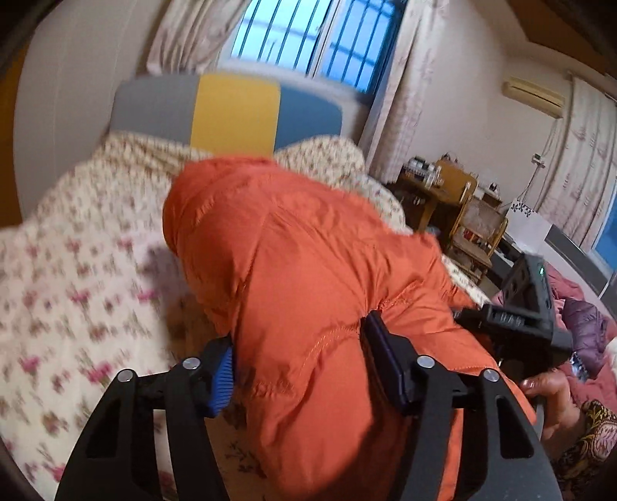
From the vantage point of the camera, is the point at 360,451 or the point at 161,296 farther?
the point at 161,296

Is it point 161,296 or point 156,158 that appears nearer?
point 161,296

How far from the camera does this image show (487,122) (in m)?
1.776

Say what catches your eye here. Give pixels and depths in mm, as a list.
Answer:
- orange padded jacket (301, 270): 113 mm

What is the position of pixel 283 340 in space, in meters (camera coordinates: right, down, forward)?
(-0.010, 0.032, 0.090)

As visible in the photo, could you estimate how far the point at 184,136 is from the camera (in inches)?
30.97

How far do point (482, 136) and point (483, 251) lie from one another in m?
1.459

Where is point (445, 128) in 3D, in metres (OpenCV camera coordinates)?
(1.257, -1.191, 1.694)

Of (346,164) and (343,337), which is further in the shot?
(346,164)

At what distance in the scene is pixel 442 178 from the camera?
1.836m

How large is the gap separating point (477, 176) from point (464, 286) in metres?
2.662

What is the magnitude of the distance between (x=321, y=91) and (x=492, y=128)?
2.179 metres

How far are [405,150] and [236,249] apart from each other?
172.1 centimetres

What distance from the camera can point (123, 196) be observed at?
498 mm

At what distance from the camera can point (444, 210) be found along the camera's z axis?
1.676 metres

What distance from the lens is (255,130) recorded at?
3.044ft

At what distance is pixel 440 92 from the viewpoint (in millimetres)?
1435

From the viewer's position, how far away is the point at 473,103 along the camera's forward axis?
1.594 meters
